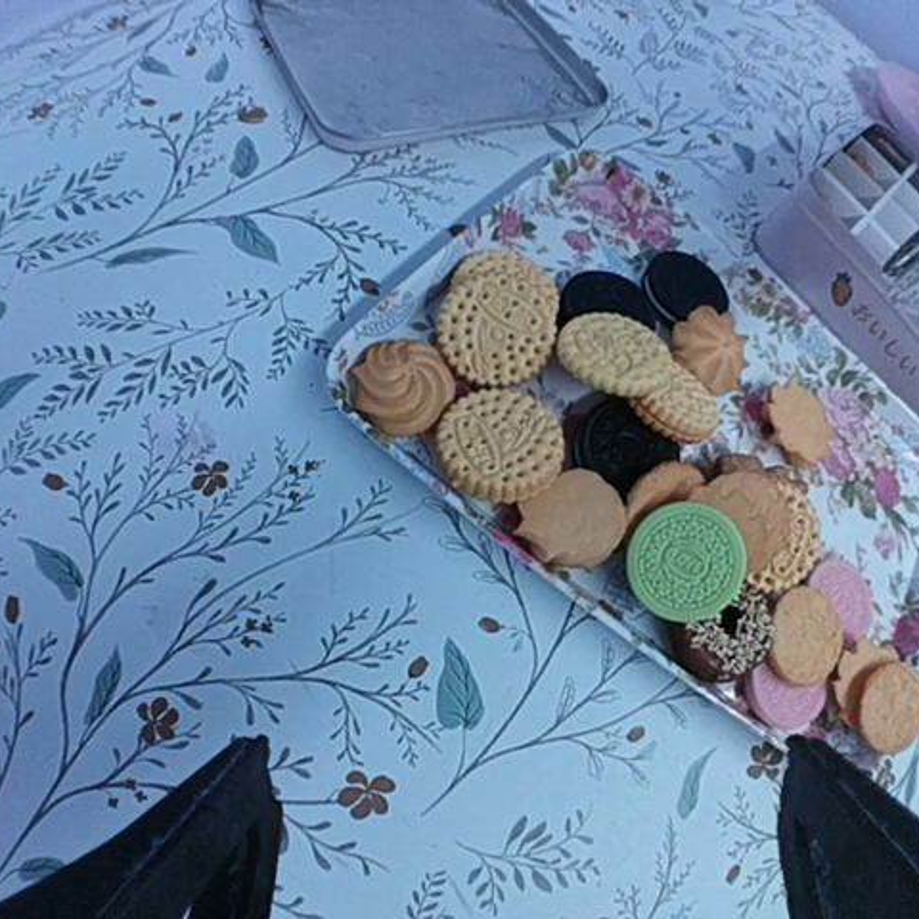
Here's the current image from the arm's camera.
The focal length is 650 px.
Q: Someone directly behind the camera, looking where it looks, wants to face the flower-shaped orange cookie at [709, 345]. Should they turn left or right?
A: Right.
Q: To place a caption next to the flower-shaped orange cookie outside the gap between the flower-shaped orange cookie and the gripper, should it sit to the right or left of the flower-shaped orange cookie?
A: Right.
